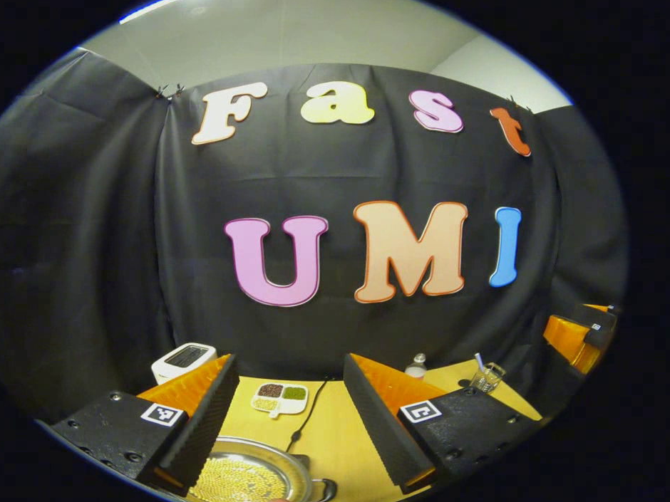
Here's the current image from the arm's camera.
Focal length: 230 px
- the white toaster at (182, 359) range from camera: 430 mm.
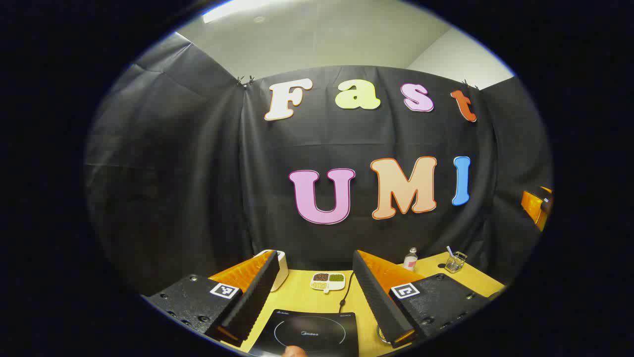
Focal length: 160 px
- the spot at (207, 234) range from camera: 503 mm.
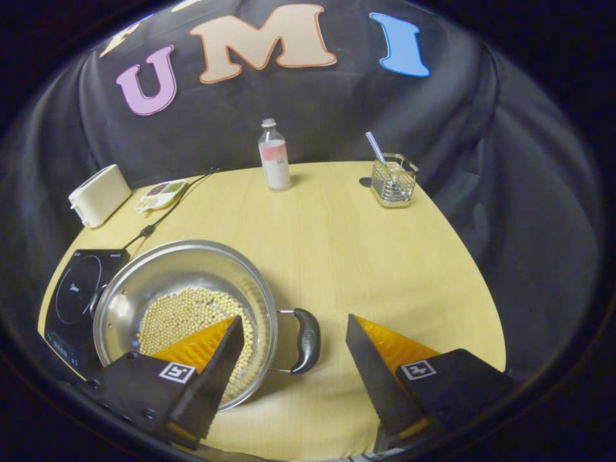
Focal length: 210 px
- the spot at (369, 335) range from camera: 108 mm.
